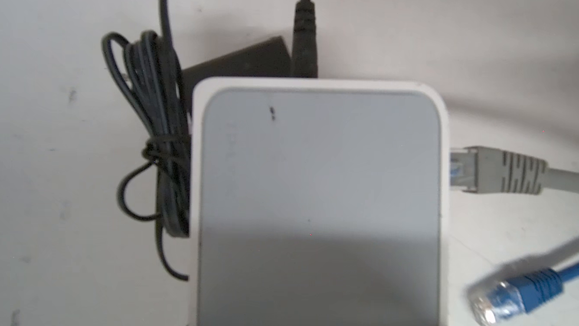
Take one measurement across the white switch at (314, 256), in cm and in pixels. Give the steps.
Physical span ≈ 6.7 cm
Opposite edges: (192, 254), (447, 259)
Span in pixels = √((447 - 192)² + (259 - 254)²) = 255 px
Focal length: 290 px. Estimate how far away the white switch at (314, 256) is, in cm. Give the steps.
Depth = focal length · physical span / span in pixels = 290 · 6.7 / 255 = 7.6 cm
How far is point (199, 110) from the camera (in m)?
0.078
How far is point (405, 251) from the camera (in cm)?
7.7
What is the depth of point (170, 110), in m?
0.096
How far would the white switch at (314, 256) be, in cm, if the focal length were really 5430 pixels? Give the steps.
Depth = focal length · physical span / span in pixels = 5430 · 6.7 / 255 = 142.7 cm
